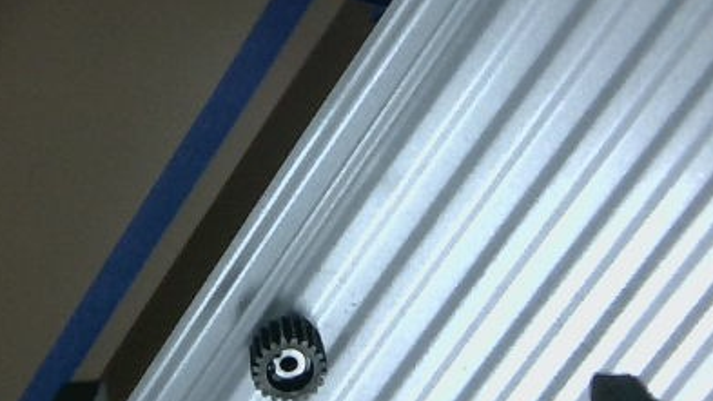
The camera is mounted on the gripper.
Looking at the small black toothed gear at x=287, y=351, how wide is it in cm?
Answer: 2.1
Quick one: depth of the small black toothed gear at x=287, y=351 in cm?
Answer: 23.6
